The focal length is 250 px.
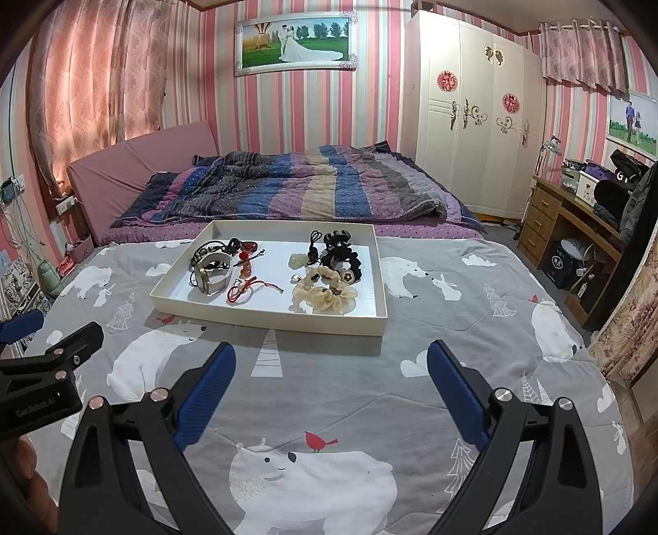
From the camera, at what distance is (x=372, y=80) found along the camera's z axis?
84.87 inches

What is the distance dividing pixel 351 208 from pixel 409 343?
92.7 centimetres

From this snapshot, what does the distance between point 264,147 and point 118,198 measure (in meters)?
1.84

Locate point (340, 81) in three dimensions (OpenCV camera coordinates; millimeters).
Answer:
(118, -2043, 2178)

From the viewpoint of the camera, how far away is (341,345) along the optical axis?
0.953ft

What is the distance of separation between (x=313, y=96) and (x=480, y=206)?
86.34 inches

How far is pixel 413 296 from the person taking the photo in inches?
14.09

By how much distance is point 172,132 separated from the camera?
5.775ft

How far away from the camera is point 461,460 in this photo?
0.17 m

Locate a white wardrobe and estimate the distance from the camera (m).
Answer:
[473,123], 1.850 m

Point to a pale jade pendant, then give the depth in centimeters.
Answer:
[298,259], 41.6 centimeters

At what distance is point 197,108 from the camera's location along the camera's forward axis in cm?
218.6

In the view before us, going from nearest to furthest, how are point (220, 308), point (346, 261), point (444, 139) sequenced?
point (220, 308)
point (346, 261)
point (444, 139)

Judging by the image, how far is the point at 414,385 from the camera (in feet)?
0.80

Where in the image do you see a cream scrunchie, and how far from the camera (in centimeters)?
[324, 294], 32.7 centimeters

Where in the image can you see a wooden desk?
(576,222)

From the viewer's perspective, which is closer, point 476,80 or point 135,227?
point 135,227

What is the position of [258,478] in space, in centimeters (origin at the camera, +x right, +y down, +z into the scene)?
(-6.3, 18.3, 16.1)

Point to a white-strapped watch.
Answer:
(211,273)

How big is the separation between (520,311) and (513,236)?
2.53 meters

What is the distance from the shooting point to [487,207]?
7.724 feet

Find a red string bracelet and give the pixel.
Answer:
(243, 287)

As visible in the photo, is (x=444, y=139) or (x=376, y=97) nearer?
(x=444, y=139)
